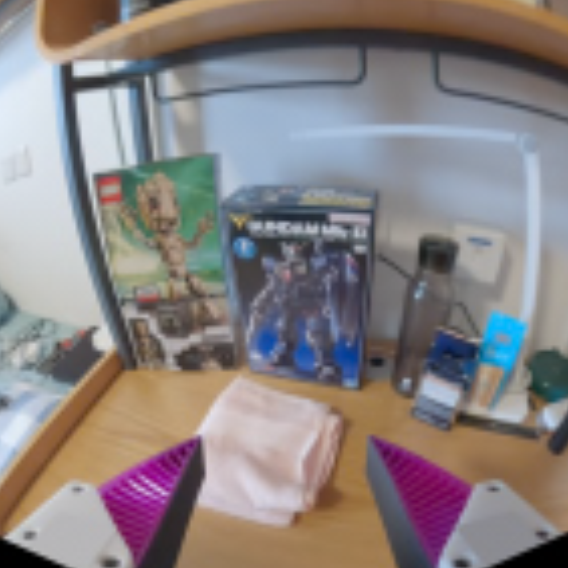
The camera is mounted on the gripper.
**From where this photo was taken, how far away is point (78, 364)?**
About 0.789 metres

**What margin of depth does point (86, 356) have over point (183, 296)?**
About 0.268 metres

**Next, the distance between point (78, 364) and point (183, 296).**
About 0.481 metres

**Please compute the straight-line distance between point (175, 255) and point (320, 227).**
About 0.234 metres

